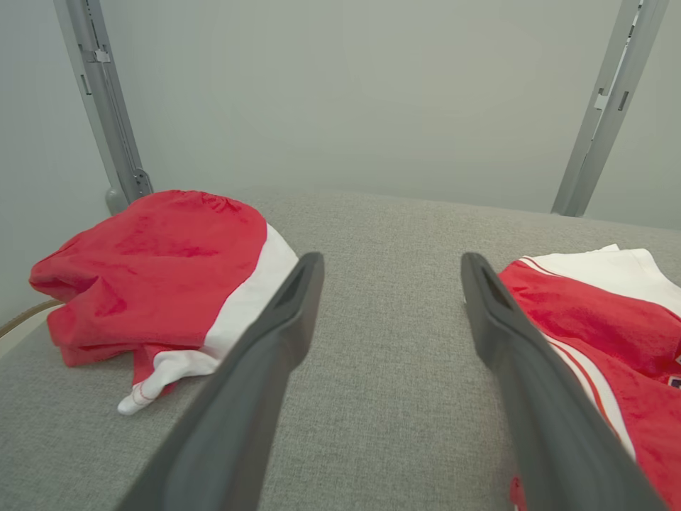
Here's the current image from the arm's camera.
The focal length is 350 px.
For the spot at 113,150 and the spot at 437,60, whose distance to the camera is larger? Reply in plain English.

My answer is the spot at 113,150.

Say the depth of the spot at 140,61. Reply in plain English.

73.0cm.

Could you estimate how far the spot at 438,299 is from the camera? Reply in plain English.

28.3cm from the camera.

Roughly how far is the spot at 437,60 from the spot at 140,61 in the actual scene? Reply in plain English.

Looks like 60.5cm.

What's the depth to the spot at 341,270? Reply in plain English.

It's 31.9cm away.

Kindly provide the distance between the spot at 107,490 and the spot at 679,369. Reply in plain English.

Estimated: 34.3cm.

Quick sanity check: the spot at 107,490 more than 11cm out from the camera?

Yes.

